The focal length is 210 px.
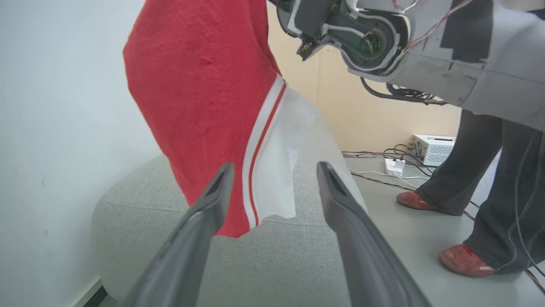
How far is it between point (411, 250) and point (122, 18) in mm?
1070

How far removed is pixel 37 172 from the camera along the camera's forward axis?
36.5 centimetres

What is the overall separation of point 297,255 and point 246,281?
0.290ft

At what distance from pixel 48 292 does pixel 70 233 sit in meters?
0.114

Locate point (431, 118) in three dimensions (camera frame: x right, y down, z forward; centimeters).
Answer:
(100.6, -19.4, 129.3)

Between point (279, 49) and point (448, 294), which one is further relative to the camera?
point (279, 49)

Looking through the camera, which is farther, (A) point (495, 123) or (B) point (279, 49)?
(B) point (279, 49)

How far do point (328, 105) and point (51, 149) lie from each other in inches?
48.08

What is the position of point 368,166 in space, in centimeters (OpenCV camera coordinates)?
(57.4, 10.3, 122.7)

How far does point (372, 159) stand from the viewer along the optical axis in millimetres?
1312

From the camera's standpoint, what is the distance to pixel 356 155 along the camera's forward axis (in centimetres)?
137.1

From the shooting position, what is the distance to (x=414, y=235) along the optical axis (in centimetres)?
72.6

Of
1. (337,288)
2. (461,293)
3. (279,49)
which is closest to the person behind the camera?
(337,288)

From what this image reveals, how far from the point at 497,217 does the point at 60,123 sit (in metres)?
1.068

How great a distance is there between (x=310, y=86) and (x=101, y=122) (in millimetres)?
1023

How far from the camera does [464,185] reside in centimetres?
72.0

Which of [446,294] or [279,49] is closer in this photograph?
[446,294]

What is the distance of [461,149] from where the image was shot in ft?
2.276

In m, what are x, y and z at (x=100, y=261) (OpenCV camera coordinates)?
(-0.311, 0.203, 0.370)

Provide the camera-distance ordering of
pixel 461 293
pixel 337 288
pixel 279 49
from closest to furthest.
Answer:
pixel 337 288, pixel 461 293, pixel 279 49

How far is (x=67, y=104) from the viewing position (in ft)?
1.354

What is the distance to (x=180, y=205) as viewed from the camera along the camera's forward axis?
0.392m

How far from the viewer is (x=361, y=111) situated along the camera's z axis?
4.262ft
